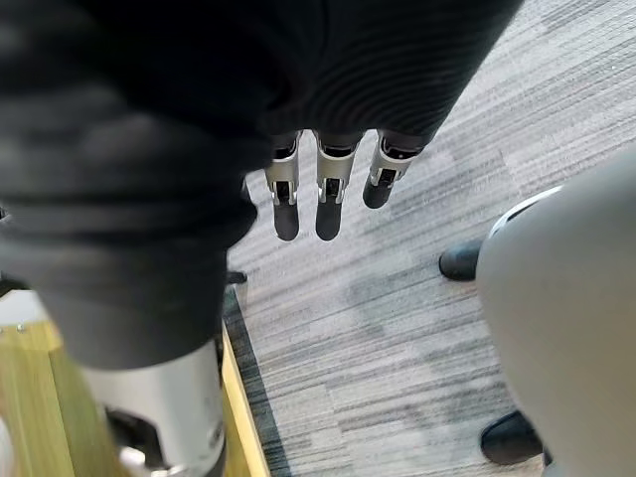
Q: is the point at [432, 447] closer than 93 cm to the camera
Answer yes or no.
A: Yes.
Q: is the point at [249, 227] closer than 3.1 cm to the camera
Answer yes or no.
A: No.
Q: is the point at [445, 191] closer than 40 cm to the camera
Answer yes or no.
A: No.
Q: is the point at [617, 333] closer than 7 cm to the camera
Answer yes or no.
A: No.
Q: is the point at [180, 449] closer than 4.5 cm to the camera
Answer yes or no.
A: No.
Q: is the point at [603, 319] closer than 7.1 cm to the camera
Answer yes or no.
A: No.
